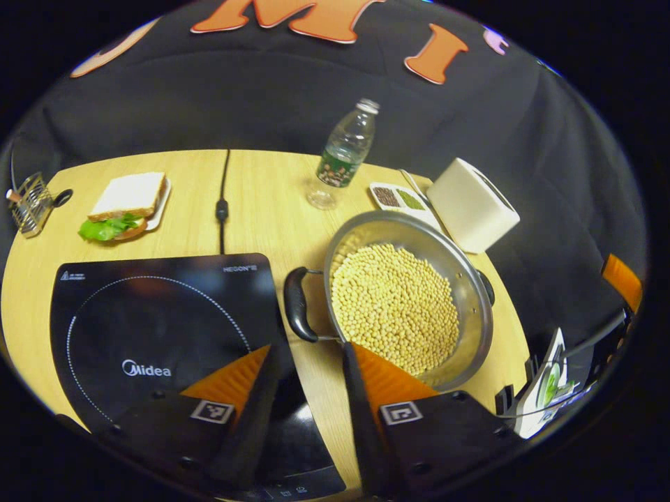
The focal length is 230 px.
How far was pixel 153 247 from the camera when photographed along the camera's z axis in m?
0.21

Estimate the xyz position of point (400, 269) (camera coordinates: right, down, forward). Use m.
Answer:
(0.095, 0.030, 0.314)

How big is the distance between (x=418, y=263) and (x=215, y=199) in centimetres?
33.2

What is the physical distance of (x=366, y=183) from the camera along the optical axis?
48.8 centimetres

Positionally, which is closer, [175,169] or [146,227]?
[146,227]

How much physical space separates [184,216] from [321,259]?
0.672ft

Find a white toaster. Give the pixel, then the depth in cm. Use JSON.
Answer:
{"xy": [472, 204], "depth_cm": 40.1}

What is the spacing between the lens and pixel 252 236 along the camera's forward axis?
27.9 cm

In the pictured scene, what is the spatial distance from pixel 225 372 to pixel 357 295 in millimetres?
195

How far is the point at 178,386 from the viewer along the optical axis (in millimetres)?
106

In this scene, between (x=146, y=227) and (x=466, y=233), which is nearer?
(x=146, y=227)

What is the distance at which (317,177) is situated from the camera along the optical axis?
328 millimetres

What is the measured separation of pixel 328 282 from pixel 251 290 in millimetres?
70

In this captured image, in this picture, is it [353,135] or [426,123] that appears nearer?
[353,135]

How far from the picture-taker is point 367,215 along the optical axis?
28.4 centimetres

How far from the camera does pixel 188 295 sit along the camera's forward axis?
0.16 metres

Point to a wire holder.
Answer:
(30, 203)

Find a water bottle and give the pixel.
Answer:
(345, 152)

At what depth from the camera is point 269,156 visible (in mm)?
430

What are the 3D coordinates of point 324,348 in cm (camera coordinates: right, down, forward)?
(-0.9, 11.9, 21.8)

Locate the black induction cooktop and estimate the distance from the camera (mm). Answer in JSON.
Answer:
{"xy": [157, 321], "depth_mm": 130}

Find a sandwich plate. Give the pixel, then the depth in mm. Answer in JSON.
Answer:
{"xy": [129, 206], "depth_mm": 181}

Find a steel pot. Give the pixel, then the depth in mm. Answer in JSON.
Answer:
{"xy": [473, 289], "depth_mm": 295}
